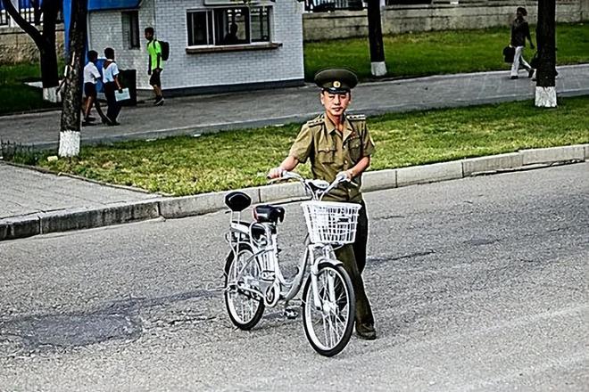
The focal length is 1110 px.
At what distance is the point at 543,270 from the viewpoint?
8727mm

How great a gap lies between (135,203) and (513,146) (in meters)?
6.16

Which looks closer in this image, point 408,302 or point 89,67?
point 408,302

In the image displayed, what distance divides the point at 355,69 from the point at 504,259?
75.6ft

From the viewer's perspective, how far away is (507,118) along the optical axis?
19.0m

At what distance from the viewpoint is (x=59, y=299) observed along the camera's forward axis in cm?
824

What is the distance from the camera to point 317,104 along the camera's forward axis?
78.0ft

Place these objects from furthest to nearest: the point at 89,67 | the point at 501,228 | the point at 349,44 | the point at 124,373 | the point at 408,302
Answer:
1. the point at 349,44
2. the point at 89,67
3. the point at 501,228
4. the point at 408,302
5. the point at 124,373

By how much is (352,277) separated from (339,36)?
3312 cm

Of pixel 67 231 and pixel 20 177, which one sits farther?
pixel 20 177

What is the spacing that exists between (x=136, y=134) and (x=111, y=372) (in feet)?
42.7

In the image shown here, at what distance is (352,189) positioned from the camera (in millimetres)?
6852

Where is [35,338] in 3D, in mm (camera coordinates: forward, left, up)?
(7180, 1681, -923)

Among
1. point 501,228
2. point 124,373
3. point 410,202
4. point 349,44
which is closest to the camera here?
point 124,373

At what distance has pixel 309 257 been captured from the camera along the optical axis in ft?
21.7

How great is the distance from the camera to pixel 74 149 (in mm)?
15992

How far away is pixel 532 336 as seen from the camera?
6895 mm

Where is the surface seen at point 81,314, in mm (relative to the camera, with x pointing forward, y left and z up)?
(7766, 1493, -836)

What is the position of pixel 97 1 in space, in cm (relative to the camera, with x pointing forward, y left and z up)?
(2870, 510, 506)

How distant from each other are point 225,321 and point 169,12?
68.1ft

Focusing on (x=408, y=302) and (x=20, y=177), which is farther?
(x=20, y=177)

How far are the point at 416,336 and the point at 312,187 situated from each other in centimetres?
124

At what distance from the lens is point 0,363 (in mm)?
6613
